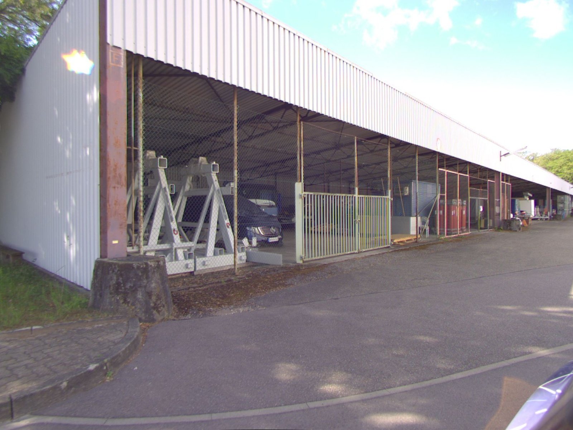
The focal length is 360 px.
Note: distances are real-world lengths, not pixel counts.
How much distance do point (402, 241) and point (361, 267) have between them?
6.09 meters

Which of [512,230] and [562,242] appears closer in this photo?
[562,242]

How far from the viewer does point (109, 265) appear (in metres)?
4.64

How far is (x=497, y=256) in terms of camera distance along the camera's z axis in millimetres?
11319

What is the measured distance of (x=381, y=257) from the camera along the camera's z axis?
10.7 meters

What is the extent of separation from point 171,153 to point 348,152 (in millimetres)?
11398

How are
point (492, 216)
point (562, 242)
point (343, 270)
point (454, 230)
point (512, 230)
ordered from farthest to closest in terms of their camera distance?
1. point (492, 216)
2. point (512, 230)
3. point (454, 230)
4. point (562, 242)
5. point (343, 270)

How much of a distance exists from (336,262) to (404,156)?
18.6m

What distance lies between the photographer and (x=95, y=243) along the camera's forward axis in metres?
5.74

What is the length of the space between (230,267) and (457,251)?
28.0 ft

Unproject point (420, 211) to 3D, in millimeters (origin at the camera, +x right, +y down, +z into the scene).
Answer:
(6440, -180, 17523)

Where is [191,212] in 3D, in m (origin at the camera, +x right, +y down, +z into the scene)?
(-3.20, -0.07, 11.83)

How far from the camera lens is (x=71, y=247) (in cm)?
656

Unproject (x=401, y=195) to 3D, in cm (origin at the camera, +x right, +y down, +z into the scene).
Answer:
(586, -96, 1845)

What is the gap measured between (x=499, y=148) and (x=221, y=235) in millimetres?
22259

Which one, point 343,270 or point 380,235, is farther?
point 380,235

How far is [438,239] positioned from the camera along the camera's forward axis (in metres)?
16.2

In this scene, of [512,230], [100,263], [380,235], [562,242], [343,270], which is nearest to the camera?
[100,263]

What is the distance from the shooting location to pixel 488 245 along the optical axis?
14.5 m

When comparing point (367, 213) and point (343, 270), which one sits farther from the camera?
point (367, 213)

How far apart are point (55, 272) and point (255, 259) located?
14.4 feet

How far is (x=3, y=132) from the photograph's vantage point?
10916 millimetres

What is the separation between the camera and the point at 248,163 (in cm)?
2466
